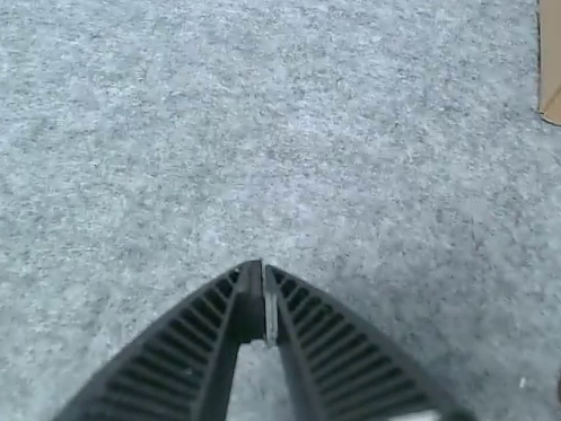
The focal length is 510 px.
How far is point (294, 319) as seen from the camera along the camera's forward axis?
0.361 ft

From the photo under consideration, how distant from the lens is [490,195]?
215mm

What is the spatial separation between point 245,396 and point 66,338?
6.4 cm

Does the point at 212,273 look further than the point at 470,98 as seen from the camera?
No

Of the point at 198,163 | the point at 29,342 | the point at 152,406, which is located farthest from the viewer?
the point at 198,163

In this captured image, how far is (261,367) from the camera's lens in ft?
0.57

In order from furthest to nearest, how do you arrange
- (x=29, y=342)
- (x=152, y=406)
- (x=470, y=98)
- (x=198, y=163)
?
(x=470, y=98)
(x=198, y=163)
(x=29, y=342)
(x=152, y=406)

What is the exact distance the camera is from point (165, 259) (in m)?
0.19

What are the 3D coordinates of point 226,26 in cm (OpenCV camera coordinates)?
(-2.8, -9.4, 25.6)

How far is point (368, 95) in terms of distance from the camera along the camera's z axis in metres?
0.24

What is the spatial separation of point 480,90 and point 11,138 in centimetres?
21.4

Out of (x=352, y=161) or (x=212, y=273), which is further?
(x=352, y=161)

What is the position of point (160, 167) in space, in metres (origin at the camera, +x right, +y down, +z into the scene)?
(-0.049, -0.018, 0.212)

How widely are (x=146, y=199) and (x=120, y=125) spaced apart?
0.04m

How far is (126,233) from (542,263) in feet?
0.53

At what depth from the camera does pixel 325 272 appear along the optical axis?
193 millimetres

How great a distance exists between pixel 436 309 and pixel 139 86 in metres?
0.16

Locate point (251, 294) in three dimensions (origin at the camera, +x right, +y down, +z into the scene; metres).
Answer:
(-0.007, 0.019, 0.118)

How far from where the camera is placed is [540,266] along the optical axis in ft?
0.65

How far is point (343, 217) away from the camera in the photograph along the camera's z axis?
20.5 centimetres

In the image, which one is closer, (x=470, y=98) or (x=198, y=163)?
(x=198, y=163)

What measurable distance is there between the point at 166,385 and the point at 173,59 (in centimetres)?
18.7

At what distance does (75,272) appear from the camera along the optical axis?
18.8 centimetres
